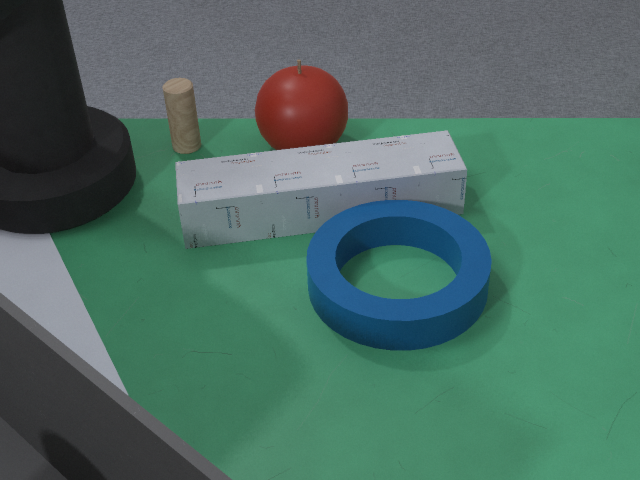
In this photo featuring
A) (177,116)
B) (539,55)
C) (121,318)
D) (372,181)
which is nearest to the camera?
(121,318)

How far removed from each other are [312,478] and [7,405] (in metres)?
0.159

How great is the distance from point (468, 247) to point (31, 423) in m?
0.267

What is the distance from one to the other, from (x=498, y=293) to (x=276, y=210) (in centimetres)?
15.0

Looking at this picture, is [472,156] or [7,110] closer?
[7,110]

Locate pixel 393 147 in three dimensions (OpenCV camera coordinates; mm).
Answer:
(49, -62, 599)

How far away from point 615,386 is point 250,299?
216 mm

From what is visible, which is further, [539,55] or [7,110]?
[539,55]

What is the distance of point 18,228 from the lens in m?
0.592

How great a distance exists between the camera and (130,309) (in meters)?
0.542

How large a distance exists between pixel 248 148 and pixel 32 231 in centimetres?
17.1

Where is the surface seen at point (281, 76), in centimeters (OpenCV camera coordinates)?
(-2.7, -11.6, 63.1)

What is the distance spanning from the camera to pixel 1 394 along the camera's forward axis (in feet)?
1.473

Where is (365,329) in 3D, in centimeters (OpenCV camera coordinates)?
(2.6, 5.1, 50.4)

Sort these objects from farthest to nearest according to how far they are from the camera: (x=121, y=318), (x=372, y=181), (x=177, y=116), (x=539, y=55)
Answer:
(x=539, y=55) > (x=177, y=116) > (x=372, y=181) > (x=121, y=318)

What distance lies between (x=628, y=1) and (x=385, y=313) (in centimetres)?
222.6

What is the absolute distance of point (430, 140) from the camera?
0.603 m

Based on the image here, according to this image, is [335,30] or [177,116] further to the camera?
[335,30]

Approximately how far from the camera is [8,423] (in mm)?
471

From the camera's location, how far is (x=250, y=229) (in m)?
0.581

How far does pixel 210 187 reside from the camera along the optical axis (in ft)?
1.872

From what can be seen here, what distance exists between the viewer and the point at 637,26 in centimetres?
233.6

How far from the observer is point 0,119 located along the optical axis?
0.567 metres
